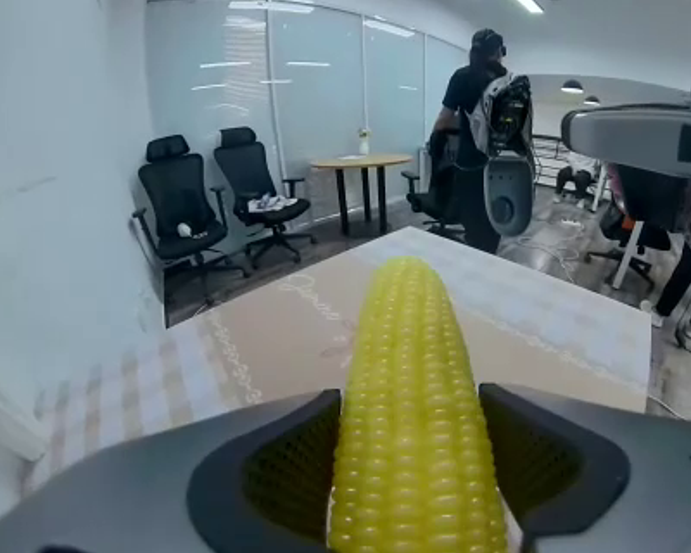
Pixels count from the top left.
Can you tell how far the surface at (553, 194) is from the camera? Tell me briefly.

Estimated at 3.39 meters.

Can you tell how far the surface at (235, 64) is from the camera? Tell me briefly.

Estimated at 1.88 meters.

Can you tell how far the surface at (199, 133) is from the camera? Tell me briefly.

Estimated at 1.99 meters.

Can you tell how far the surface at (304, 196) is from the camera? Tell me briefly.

Estimated at 2.79 meters.

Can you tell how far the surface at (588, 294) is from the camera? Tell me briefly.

Estimated at 0.35 meters.

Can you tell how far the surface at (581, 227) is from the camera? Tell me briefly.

Estimated at 2.28 meters.

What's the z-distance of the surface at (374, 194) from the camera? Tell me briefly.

3.14 meters.

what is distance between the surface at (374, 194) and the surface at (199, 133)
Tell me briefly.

Estimated: 1.99 meters.

